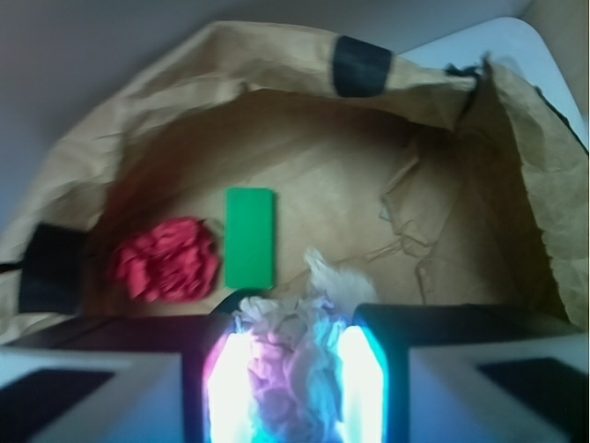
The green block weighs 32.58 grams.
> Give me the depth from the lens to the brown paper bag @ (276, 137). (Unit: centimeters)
It's 18.3 centimetres away.
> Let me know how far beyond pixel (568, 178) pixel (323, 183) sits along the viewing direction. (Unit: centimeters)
Estimated 10.8 centimetres.
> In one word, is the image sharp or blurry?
Blurry
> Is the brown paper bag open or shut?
The brown paper bag is open.
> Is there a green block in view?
Yes, there is.
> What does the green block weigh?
The green block weighs 32.58 grams.
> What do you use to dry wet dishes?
A tea towel
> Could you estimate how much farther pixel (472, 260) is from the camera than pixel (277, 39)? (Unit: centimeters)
Roughly 7.7 centimetres farther from the camera.
